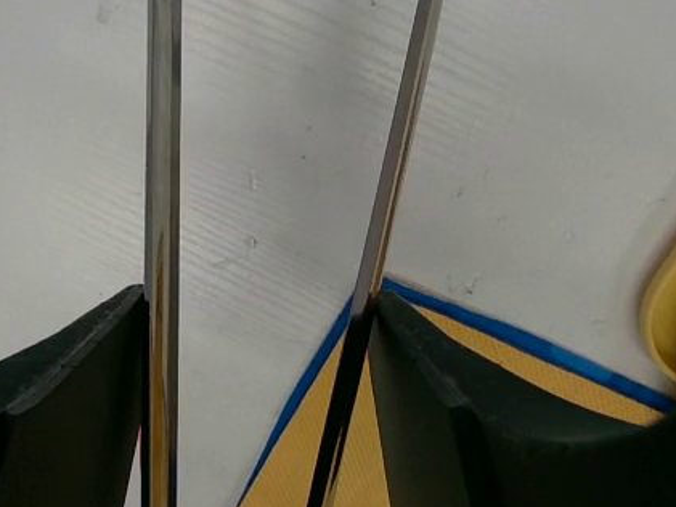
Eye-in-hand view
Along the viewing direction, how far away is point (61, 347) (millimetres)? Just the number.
100
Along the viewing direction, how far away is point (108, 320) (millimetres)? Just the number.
117
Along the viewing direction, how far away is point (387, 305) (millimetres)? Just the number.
132
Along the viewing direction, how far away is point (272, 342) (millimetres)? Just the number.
281
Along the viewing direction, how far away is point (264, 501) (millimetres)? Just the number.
304
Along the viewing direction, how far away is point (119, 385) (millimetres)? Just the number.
117
